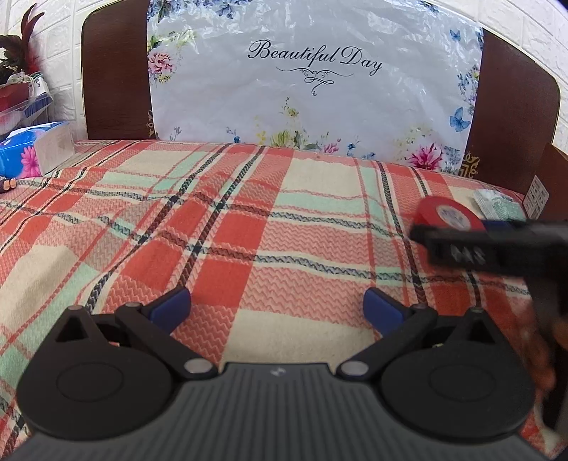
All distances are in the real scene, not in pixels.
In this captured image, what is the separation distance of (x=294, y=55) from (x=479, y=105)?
0.863 ft

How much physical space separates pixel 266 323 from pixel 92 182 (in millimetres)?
234

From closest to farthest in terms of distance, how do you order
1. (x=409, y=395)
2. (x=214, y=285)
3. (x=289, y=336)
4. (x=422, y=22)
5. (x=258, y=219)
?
(x=409, y=395) → (x=289, y=336) → (x=214, y=285) → (x=258, y=219) → (x=422, y=22)

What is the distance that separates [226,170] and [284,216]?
0.078 metres

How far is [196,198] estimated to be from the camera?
0.660 feet

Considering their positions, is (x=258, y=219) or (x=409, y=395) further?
(x=258, y=219)

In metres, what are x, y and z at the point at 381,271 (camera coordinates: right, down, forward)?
(0.067, 0.027, 0.157)

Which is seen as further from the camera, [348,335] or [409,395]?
[348,335]

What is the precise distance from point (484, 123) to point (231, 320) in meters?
0.401

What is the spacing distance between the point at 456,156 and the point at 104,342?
1.373ft

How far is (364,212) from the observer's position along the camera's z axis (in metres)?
0.206

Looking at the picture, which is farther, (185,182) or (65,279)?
(185,182)

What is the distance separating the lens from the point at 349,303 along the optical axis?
0.138 m

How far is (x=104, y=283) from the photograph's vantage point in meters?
0.134

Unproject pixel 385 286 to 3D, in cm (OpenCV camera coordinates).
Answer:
(6.6, 3.5, 14.8)

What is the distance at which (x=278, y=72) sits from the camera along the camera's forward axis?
286mm

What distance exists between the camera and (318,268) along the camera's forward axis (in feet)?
0.516

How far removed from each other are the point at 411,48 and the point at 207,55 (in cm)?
25.8

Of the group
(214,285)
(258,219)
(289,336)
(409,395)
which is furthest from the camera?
(258,219)

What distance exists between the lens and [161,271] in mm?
147

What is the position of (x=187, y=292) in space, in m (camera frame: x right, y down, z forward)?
(-0.044, 0.032, 0.124)

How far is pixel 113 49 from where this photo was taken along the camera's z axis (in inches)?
10.95

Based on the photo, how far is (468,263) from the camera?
11.5cm
